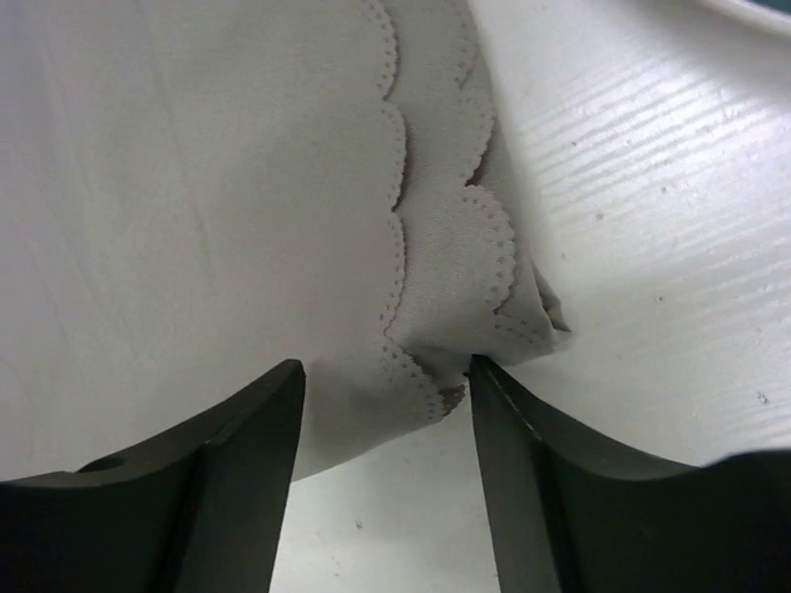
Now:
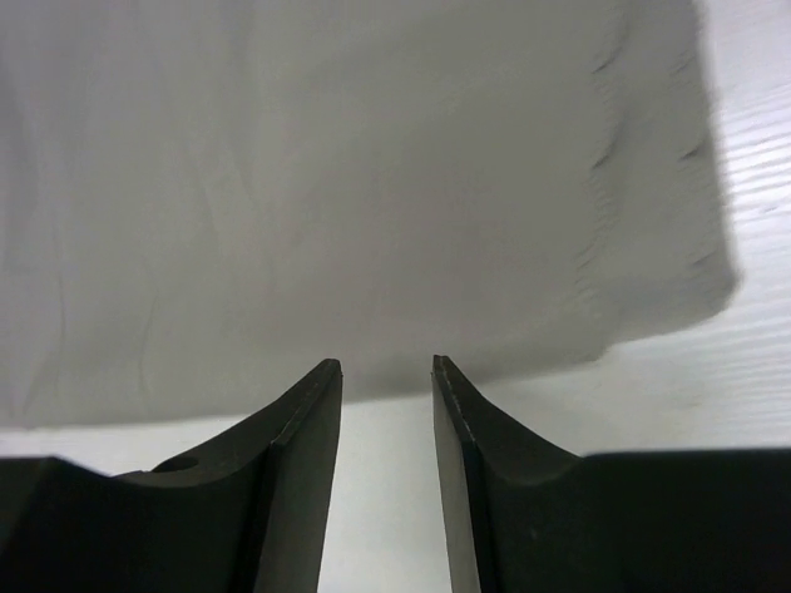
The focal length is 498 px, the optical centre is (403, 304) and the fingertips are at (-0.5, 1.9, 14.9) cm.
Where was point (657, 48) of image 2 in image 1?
[437, 61]
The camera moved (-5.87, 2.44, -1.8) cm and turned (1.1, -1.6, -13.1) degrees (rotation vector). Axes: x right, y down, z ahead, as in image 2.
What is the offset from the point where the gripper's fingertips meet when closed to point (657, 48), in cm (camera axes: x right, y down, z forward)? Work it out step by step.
In image 1: (437, 61)
Lens distortion: small
Corrected for the turn = (437, 61) rotated by (-1.1, 1.6, 13.1) degrees = (503, 87)
Parallax in x = 503 − 657 = -154 px
Pixels from centre = 503 − 403 = 100 px
Depth = (focal length × move right − pixels from centre × move ahead) ÷ parallax = (498 × (-5.87) − 100 × (-1.8)) ÷ (-154) = (-2923.26 − (-180)) ÷ (-154) = -2743.26 ÷ (-154) = 17.8 cm
Right of the camera ≈ 9.2 cm
Down from the camera ≈ -9.3 cm
Offset = (right, down, depth) − fingertips = (9.2, -9.3, 17.8) − (-0.5, 1.9, 14.9) = (9.7, -11.2, 2.9) cm
Is that point where the fingertips would close? no
